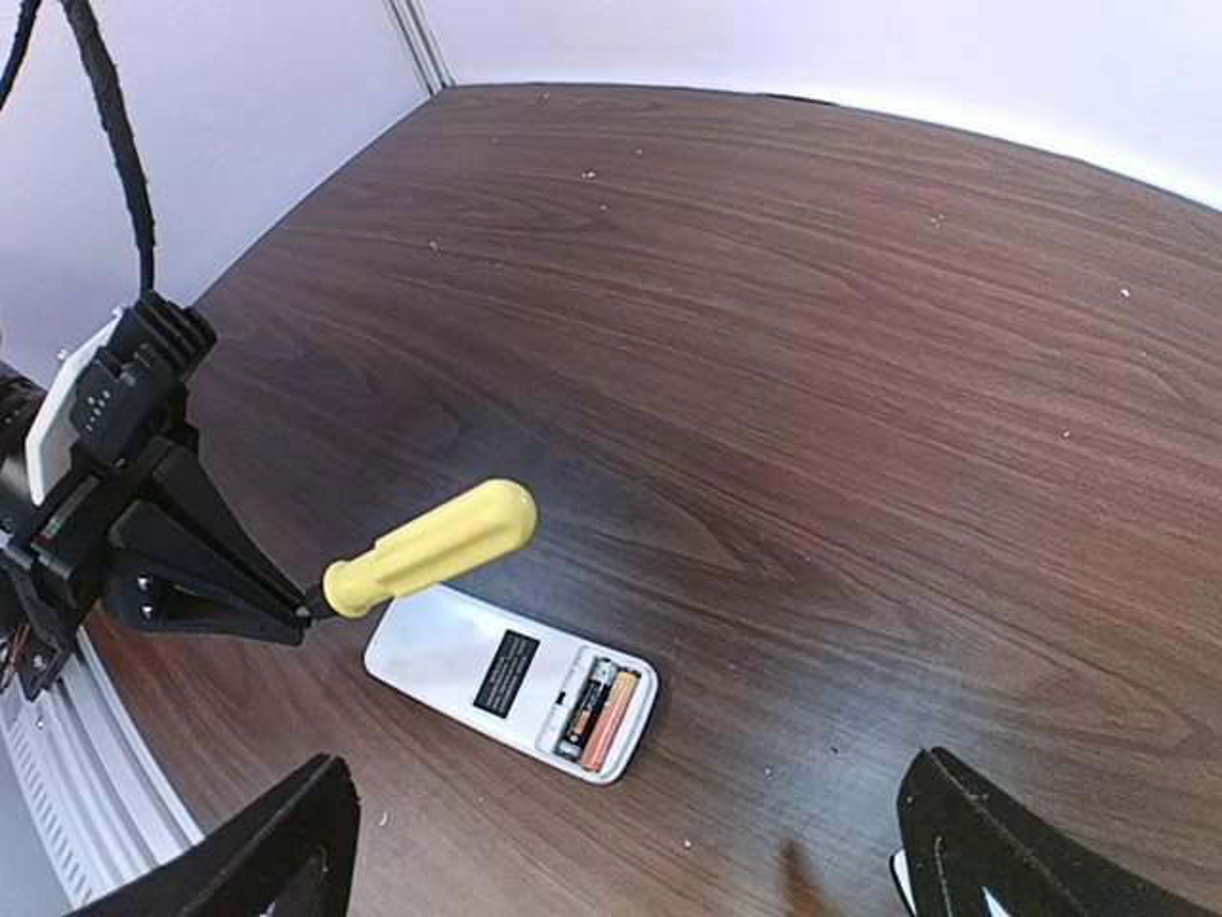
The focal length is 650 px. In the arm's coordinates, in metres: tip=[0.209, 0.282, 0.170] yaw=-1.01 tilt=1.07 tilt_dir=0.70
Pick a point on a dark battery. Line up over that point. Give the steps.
Dark battery: at (575, 736)
Spot straight below the gripper: (731, 839)
Gap right in the image ≈ -0.059 m
Gap up in the image ≈ 0.044 m
Image right, in the arm's axes = (cos(yaw), sin(yaw)) = (cos(-1.01), sin(-1.01)) = (0.532, -0.847)
Image up, in the arm's axes = (-sin(yaw), cos(yaw)) = (0.847, 0.532)
Move = gap right × image right + gap up × image up = -0.059 × (0.532, -0.847) + 0.044 × (0.847, 0.532) = (0.006, 0.073) m
Goal = tip + move = (0.209, 0.282) + (0.006, 0.073) = (0.215, 0.355) m
Distance to move = √(0.006² + 0.073²) = 0.073 m
Lined up to begin with (within 0.02 m)? 0.073 ≥ 0.02, so no
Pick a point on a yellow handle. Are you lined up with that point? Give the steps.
Yellow handle: at (485, 524)
Spot straight below the gripper: (731, 839)
Gap right in the image ≈ -0.045 m
Gap up in the image ≈ 0.073 m
Image right, in the arm's axes = (cos(yaw), sin(yaw)) = (cos(-1.01), sin(-1.01)) = (0.532, -0.847)
Image up, in the arm's axes = (-sin(yaw), cos(yaw)) = (0.847, 0.532)
Move = gap right × image right + gap up × image up = -0.045 × (0.532, -0.847) + 0.073 × (0.847, 0.532) = (0.038, 0.077) m
Goal = tip + move = (0.209, 0.282) + (0.038, 0.077) = (0.247, 0.359) m
Distance to move = √(0.038² + 0.077²) = 0.086 m
Lined up (within 0.02 m)? 0.086 ≥ 0.02, so no
